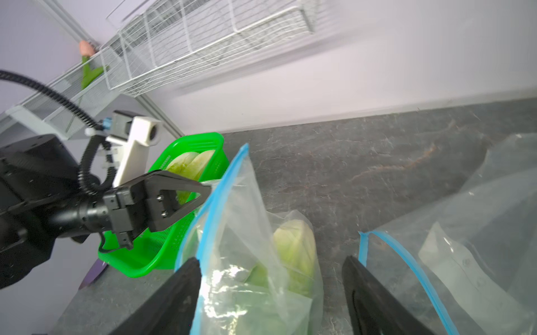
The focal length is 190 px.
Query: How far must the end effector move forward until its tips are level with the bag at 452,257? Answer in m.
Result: 0.124 m
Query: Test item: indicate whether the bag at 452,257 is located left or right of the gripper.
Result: right
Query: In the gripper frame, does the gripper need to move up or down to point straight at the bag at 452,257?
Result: down
